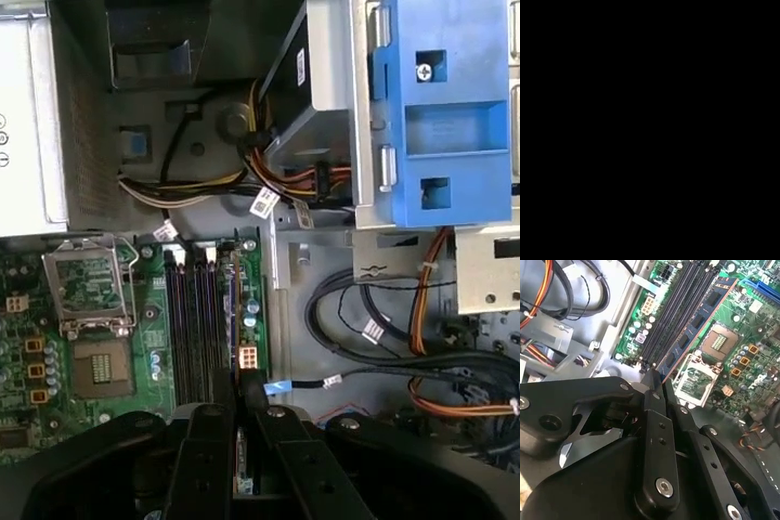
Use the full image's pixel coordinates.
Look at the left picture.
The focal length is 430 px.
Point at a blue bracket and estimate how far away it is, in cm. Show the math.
Position in the image: (442, 110)
Edges: (389, 114), (508, 111)
Span in pixels = √((508 - 389)² + (114 - 111)²) = 119 px
Actual span ≈ 4.1 cm
Depth = focal length · actual span / span in pixels = 430 · 4.1 / 119 = 14.8 cm
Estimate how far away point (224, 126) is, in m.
0.305
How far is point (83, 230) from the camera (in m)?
0.180
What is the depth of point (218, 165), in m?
0.306
